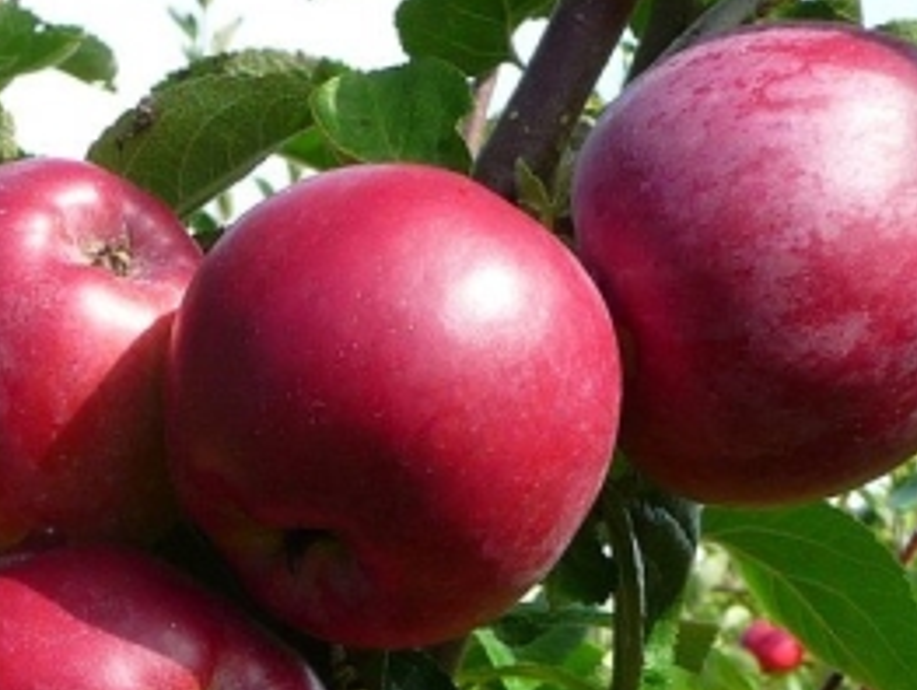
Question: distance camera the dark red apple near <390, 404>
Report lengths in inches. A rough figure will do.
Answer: About 21 inches.

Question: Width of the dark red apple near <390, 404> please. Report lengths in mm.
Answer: Close to 76 millimeters.

